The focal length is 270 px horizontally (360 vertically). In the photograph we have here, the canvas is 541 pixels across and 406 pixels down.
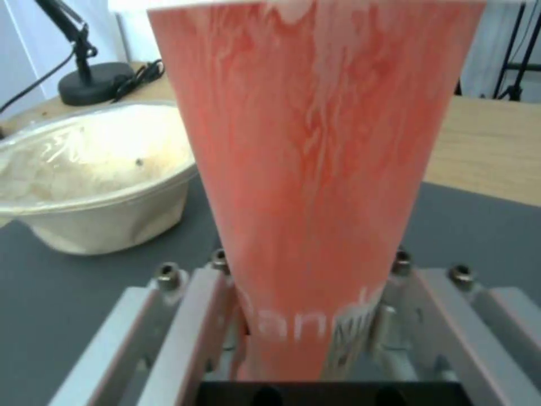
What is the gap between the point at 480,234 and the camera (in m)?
0.257

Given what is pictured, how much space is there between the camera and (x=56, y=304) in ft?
0.759

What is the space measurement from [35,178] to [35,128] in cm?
4.7

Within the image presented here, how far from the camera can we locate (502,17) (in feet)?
6.863

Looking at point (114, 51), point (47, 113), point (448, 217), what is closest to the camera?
point (448, 217)

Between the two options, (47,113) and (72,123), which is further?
(47,113)

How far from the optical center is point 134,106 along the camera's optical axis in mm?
307

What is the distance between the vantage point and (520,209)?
0.902 feet

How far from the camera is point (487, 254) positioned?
0.793ft

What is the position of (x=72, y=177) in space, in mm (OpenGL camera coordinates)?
(-208, 19, -284)

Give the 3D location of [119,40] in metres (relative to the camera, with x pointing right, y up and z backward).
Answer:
(-0.401, 0.320, -0.717)

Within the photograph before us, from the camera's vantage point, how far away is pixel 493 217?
0.270 metres

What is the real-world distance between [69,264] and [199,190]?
0.454 ft

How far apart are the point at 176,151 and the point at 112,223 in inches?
3.44

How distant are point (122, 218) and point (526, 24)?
284.4cm

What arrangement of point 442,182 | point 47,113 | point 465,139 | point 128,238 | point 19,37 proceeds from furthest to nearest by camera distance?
point 19,37 → point 47,113 → point 465,139 → point 442,182 → point 128,238

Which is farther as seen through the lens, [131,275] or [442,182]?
[442,182]

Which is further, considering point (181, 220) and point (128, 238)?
point (181, 220)

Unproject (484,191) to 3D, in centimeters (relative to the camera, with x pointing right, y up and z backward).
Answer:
(23.5, 0.8, -29.8)

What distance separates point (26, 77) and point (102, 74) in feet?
1.705

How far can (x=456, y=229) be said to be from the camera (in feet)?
0.864

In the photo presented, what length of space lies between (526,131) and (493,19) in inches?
96.75

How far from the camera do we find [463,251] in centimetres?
24.5
